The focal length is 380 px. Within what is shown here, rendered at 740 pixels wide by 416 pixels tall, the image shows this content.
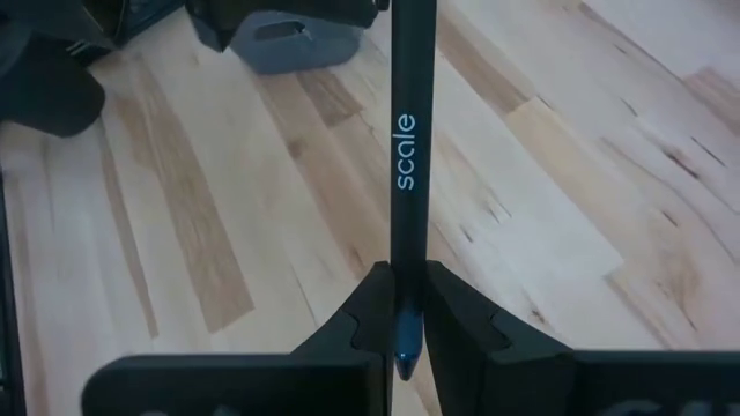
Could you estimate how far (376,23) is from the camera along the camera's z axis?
15.55 inches

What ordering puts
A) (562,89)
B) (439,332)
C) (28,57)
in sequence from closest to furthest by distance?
1. (439,332)
2. (562,89)
3. (28,57)

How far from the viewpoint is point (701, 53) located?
0.303 m

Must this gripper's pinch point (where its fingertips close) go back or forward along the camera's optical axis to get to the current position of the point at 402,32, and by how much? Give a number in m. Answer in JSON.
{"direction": "back", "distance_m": 0.022}

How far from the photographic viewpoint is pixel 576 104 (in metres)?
0.313

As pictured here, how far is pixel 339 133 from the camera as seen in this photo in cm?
35.9

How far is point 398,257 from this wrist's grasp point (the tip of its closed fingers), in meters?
0.010

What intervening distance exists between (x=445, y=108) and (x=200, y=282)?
274 mm

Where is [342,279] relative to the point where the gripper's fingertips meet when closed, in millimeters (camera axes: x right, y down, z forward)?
(-34, 39, 200)

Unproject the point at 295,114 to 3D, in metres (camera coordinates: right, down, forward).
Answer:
(-0.076, -0.096, 0.378)

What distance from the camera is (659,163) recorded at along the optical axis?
11.11 inches

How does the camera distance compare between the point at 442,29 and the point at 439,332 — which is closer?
the point at 439,332

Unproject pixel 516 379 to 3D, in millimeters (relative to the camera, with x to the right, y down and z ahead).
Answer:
(20, 23, 51)

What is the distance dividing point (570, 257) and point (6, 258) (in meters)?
0.558

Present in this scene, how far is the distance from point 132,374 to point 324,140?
33.5 cm

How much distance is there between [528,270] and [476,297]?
22.1 cm

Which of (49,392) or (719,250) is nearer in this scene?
(719,250)

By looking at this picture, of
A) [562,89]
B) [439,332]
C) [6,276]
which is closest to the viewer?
[439,332]

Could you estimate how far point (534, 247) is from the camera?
28.3 cm

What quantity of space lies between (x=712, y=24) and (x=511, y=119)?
18.0 cm

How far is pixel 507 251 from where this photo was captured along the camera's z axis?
0.287 meters

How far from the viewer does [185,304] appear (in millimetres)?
335

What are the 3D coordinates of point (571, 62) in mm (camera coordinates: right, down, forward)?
(177, -129, 328)

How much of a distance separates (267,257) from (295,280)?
35mm

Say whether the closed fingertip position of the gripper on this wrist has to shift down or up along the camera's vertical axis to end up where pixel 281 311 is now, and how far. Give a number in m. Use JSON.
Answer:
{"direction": "down", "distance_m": 0.067}

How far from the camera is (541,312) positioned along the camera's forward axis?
0.875 ft

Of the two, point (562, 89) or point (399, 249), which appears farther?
point (562, 89)
